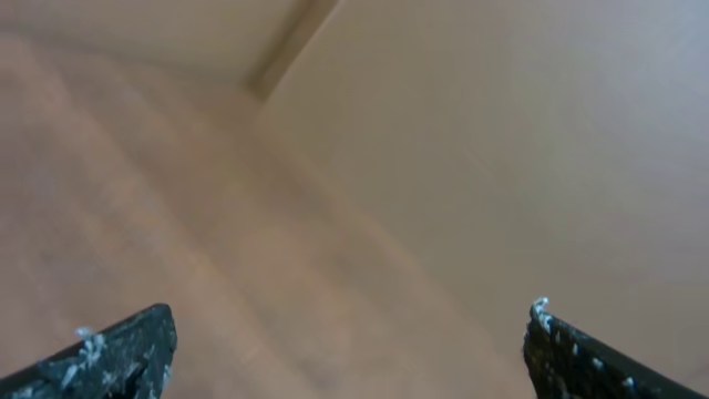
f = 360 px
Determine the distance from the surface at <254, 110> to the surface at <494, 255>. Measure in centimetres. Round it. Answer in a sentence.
The vector from the surface at <254, 110> to the surface at <494, 255> has a length of 51 centimetres.

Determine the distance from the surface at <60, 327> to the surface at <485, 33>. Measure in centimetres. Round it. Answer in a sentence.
The vector from the surface at <60, 327> to the surface at <485, 33> has a length of 62 centimetres.

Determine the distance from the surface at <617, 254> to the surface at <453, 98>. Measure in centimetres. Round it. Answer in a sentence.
The vector from the surface at <617, 254> to the surface at <453, 98> has a length of 34 centimetres.

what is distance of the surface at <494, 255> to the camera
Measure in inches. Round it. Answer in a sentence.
The distance between the lens and the surface at <494, 255> is 24 inches.

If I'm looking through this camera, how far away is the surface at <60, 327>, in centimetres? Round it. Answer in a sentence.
The range from the camera to the surface at <60, 327> is 22 centimetres.

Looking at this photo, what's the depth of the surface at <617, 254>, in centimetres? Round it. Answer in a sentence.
The distance from the camera to the surface at <617, 254> is 53 centimetres.

